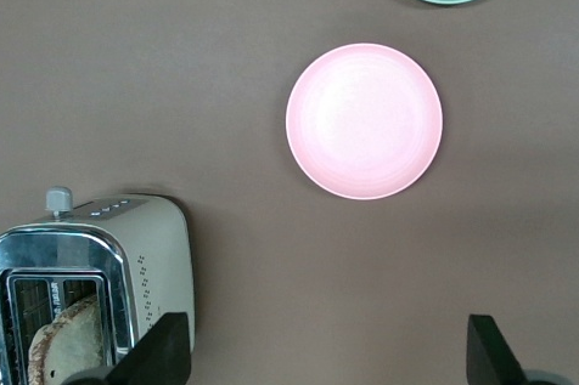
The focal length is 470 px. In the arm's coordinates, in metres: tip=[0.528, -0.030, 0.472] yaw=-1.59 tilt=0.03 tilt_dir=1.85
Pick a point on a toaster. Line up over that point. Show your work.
Toaster: at (117, 248)
Where the gripper would land: (361, 178)
Error right in the image ~ -0.248 m
Error up in the image ~ -0.049 m
Image right, in the arm's axes = (cos(yaw), sin(yaw)) = (cos(-1.59), sin(-1.59)) = (-0.019, -1.000)
Image up, in the arm's axes = (-sin(yaw), cos(yaw)) = (1.000, -0.019)
Move = error right * image right + error up * image up = -0.248 * (-0.019, -1.000) + (-0.049) * (1.000, -0.019) = (-0.044, 0.249) m
New position = tip + move = (0.528, -0.030) + (-0.044, 0.249) = (0.484, 0.219) m
Length of the move = sqrt((-0.044)**2 + 0.249**2) = 0.253 m
Already lined up (within 0.02 m)? 0.253 >= 0.02, so no
